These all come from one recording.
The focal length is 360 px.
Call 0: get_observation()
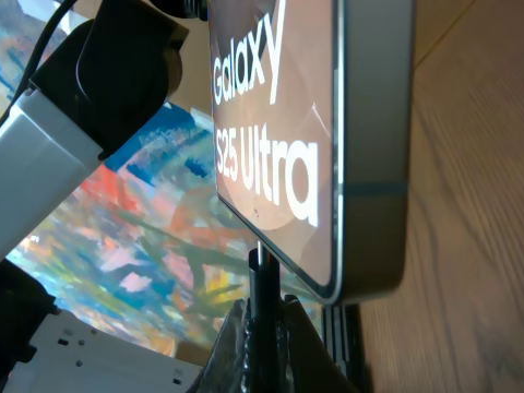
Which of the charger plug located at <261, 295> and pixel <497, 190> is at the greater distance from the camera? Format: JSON {"value": "pixel <497, 190>"}
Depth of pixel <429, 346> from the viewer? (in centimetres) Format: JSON {"value_cm": 37.2}
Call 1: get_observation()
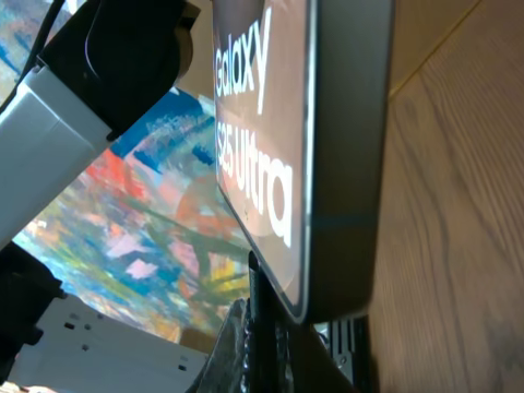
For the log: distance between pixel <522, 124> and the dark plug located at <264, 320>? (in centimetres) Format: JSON {"value_cm": 42.7}
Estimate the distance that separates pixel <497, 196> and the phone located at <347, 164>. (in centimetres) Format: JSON {"value_cm": 41.5}
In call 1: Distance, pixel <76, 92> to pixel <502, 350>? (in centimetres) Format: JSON {"value_cm": 37.6}
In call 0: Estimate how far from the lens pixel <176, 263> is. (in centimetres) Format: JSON {"value_cm": 119.4}
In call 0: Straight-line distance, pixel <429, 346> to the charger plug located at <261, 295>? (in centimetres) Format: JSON {"value_cm": 35.8}
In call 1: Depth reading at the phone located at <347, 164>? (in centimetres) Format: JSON {"value_cm": 3.6}
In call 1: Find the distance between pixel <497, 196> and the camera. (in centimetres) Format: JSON {"value_cm": 37.5}
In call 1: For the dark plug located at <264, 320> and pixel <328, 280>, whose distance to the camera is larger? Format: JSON {"value": "dark plug located at <264, 320>"}
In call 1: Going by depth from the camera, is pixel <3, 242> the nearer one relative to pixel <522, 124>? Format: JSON {"value": true}
